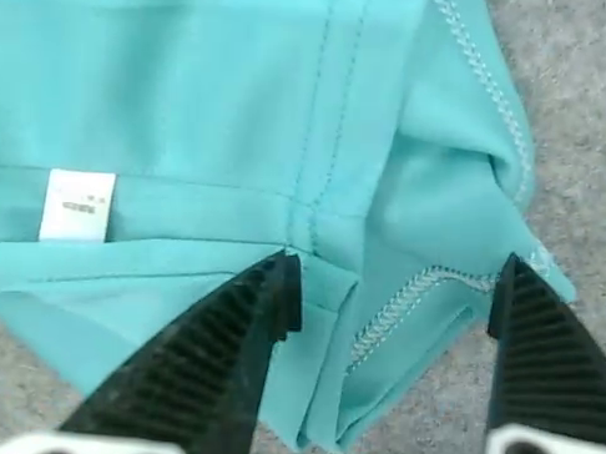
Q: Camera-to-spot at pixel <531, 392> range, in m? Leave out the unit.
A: 0.089
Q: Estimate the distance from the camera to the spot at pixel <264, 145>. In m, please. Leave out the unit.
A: 0.135
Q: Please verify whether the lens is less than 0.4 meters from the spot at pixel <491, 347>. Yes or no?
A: yes
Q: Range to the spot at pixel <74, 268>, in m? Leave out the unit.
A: 0.145
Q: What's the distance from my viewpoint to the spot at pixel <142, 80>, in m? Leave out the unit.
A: 0.134
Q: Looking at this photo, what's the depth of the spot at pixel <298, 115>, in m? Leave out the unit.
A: 0.131
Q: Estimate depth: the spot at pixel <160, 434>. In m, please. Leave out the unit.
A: 0.085
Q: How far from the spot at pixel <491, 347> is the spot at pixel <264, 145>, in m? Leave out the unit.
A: 0.100
